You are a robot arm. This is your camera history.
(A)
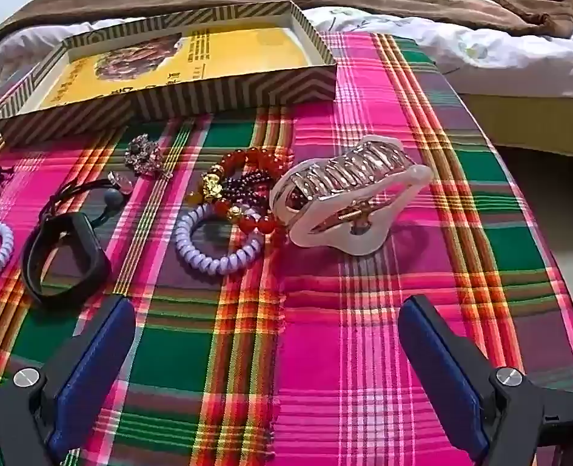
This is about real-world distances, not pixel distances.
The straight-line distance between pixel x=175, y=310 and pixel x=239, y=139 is 15 cm.
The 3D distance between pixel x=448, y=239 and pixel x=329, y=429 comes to 13 cm.
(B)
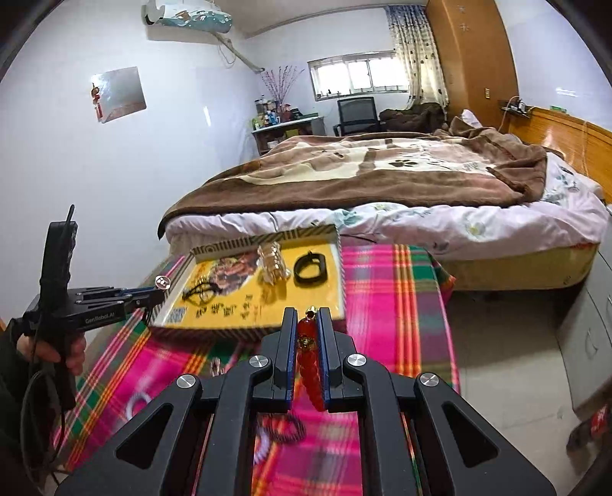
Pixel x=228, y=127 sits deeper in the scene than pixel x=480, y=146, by 100 cm.
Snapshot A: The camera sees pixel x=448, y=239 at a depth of 21 cm.
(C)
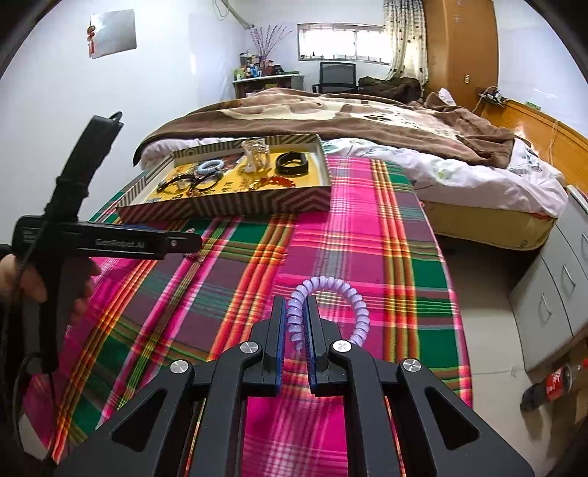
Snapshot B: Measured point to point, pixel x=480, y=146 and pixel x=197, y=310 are 167 cm apart.
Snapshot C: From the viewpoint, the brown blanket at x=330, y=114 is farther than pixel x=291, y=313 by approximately 81 cm.
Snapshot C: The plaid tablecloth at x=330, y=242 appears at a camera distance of 24 cm.
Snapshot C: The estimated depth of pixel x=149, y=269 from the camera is 22 cm.
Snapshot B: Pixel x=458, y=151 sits 109 cm from the camera.
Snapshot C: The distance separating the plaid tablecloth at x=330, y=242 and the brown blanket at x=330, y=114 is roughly 95 cm.
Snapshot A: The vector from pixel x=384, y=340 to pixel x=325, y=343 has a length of 3 cm.
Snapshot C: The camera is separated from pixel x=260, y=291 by 19 cm.
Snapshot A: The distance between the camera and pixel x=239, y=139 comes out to 28 cm.
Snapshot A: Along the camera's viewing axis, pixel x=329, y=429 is 14 cm out.
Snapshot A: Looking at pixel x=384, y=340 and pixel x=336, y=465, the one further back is pixel x=384, y=340.
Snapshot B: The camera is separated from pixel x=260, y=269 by 43 cm.
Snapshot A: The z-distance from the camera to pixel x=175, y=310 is 18 cm.
